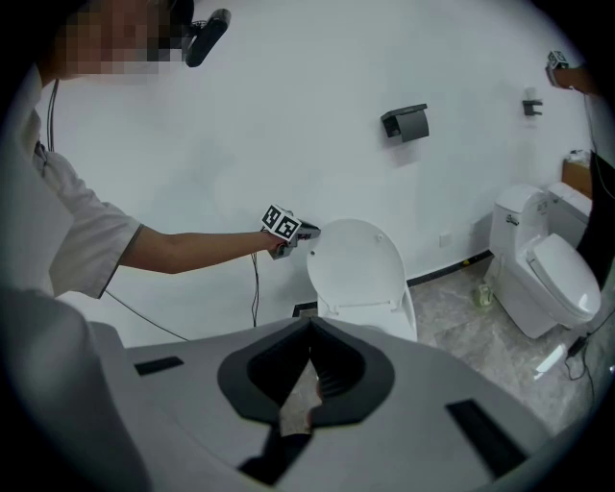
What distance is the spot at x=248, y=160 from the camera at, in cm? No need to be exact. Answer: 64 centimeters
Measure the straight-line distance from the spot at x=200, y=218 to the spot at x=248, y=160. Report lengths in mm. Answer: 442 millimeters
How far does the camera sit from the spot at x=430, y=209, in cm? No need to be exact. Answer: 64 centimeters
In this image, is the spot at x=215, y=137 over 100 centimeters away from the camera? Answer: no
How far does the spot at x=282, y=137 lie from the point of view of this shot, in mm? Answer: 571 millimeters
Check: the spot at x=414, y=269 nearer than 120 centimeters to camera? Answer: yes
